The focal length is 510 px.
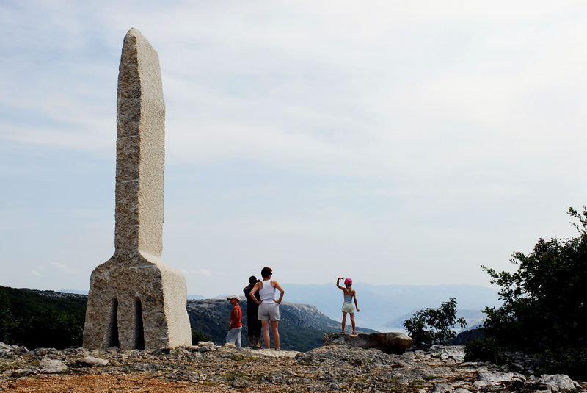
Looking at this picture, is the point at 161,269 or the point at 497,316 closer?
the point at 161,269

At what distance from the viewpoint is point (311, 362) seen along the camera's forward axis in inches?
402

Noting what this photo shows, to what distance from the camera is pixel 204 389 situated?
7336 mm

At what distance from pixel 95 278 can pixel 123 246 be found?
101 centimetres

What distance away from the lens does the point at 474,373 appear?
31.0 feet

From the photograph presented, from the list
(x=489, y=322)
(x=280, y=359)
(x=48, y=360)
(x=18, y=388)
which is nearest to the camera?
(x=18, y=388)

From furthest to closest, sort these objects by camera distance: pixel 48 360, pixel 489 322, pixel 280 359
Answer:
pixel 489 322
pixel 280 359
pixel 48 360

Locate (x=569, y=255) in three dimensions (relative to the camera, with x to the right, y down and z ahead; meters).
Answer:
(6.53, 1.39, 12.02)

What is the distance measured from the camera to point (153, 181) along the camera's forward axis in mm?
11984

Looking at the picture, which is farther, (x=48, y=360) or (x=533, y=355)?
(x=533, y=355)

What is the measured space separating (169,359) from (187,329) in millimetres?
2436

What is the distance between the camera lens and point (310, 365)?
9852mm

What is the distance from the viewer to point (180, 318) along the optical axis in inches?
457

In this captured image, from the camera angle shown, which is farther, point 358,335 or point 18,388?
point 358,335

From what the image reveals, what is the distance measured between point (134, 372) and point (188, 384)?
1.31m

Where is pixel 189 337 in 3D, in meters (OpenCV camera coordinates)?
(-2.45, 3.33, 11.98)

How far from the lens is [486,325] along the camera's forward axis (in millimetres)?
13508

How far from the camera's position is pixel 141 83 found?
11867 mm

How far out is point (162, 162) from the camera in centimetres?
1239

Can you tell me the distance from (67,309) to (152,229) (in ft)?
96.1

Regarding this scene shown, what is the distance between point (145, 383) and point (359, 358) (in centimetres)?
506

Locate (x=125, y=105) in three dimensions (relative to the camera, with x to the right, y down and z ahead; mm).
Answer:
(-3958, -2139, 11922)

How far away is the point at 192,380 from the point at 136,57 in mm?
7621
